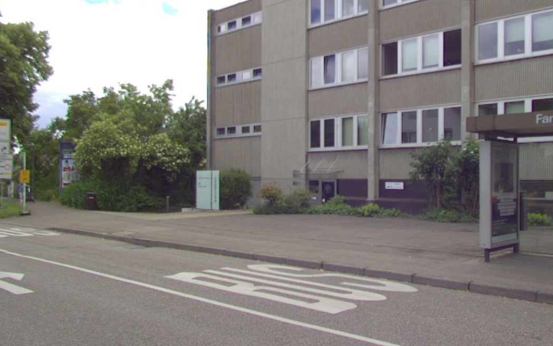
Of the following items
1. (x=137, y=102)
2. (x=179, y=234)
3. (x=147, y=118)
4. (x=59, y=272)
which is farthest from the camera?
(x=137, y=102)

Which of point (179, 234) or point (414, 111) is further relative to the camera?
point (414, 111)

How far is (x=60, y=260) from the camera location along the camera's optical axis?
516 inches

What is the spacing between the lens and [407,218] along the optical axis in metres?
23.0

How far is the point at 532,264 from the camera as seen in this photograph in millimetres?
9072

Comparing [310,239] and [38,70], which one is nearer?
[310,239]

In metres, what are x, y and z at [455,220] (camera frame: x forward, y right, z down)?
(19.12, 6.73, 1.75)

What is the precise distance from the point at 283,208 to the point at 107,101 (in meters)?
25.0

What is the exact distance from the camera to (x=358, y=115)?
25704 mm

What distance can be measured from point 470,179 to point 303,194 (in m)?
10.5

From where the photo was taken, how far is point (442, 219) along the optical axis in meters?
19.3

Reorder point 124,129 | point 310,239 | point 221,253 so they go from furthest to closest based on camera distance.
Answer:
point 124,129
point 310,239
point 221,253

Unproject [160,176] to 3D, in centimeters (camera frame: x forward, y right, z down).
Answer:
(3174, -678, 21)

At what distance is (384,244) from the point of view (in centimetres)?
1305

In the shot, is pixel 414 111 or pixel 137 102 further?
pixel 137 102

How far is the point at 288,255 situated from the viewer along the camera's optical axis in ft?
38.4

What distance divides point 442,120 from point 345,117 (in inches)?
215

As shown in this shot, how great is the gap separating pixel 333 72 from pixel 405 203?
10366 millimetres

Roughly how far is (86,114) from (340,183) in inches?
654

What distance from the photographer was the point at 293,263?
35.5 ft

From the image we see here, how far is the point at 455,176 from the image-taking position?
1904 cm

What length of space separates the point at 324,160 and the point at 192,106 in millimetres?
12119

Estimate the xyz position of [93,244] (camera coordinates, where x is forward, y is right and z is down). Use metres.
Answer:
(16.94, -5.62, 2.15)
